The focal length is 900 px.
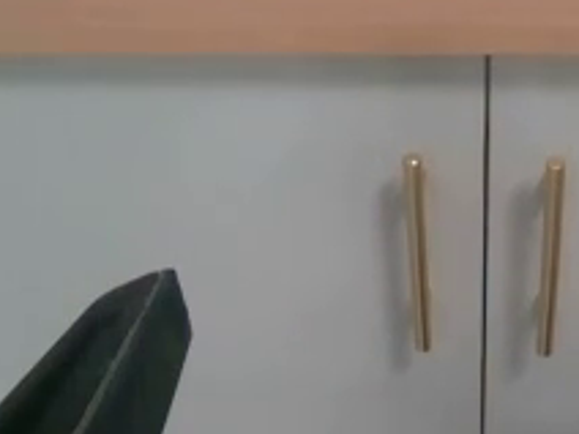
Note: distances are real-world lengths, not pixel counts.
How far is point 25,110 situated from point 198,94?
104 mm

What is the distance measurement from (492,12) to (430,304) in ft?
0.645

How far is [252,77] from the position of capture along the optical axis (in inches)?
19.50

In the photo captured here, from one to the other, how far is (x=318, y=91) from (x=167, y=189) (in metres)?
0.118

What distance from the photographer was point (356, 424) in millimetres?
643

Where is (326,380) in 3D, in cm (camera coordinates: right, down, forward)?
(2.5, 11.7, 62.2)

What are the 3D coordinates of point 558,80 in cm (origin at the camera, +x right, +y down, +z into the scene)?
(14.0, -7.2, 45.6)

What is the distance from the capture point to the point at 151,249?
22.93 inches

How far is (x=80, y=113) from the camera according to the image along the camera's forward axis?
533 mm

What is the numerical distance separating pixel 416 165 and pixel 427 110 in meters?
0.032

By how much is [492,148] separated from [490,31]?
7.2 cm

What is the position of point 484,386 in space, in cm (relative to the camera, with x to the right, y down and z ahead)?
(13.5, 11.9, 59.7)

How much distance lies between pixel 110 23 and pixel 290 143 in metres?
0.110

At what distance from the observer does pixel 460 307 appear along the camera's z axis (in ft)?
1.837

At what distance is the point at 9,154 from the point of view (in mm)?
562

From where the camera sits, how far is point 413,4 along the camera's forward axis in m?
0.471

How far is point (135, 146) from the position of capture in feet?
1.767

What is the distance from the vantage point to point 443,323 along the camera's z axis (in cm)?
57.1
